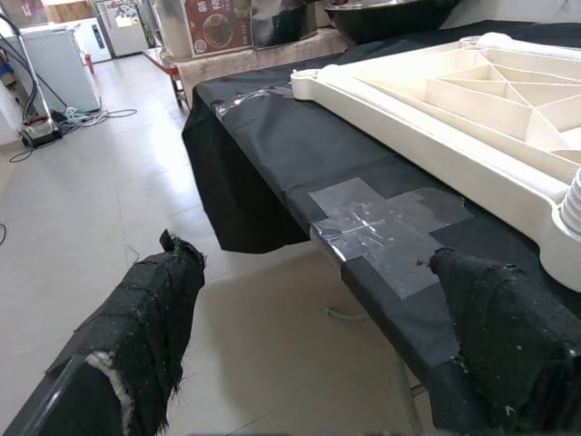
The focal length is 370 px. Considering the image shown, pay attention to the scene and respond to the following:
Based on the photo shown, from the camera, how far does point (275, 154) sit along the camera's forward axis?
1.498 ft

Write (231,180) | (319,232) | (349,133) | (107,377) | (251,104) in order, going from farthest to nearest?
1. (231,180)
2. (251,104)
3. (349,133)
4. (319,232)
5. (107,377)

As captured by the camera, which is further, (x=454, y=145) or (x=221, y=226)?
(x=221, y=226)

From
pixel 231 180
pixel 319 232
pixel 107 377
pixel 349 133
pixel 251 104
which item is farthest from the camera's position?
pixel 231 180

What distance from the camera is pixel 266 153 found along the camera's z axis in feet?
1.520

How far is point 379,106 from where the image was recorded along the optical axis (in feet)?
1.474

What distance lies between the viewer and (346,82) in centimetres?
53.7

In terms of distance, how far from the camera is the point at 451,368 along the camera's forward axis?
8.7 cm

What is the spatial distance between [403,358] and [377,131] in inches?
11.80

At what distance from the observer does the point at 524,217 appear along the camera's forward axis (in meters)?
0.268

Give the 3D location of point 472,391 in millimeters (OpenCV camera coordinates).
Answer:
(38, 38, 80)

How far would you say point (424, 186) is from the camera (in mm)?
351

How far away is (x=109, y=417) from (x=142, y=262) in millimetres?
34

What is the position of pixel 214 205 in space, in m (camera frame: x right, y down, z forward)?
(-0.223, -0.034, 1.022)

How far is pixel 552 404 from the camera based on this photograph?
0.061 metres

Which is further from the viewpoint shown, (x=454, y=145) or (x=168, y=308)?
(x=454, y=145)

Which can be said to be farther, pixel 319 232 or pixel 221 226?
pixel 221 226

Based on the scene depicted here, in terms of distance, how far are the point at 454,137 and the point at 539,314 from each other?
1.046ft

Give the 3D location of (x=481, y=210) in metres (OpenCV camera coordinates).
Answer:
(0.156, -0.007, 0.307)

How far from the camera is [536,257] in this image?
0.253m

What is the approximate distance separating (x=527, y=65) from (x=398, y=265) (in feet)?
1.644

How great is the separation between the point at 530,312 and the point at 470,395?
25 mm

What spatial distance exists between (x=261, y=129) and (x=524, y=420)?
504mm
